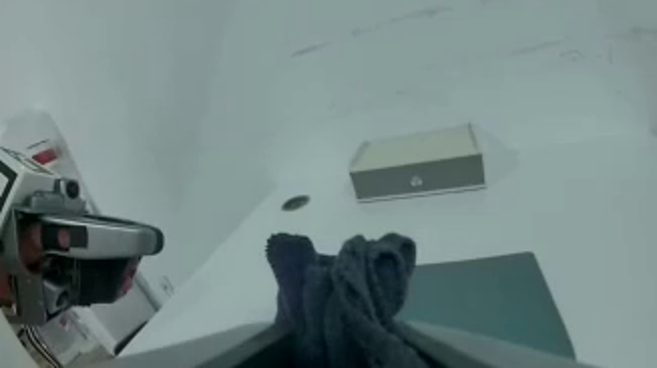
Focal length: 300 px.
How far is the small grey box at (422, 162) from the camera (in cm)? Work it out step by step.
True span ≈ 22.3 cm
Edge pixels: (350, 171), (481, 155)
Span in the image = √((481 - 350)² + (171 - 155)²) = 132 px
Depth = focal length × true span / span in the image = 300 × 22.3 / 132 = 50.7 cm
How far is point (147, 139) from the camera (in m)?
0.830
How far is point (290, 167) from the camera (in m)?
0.724
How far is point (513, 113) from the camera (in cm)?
52.9
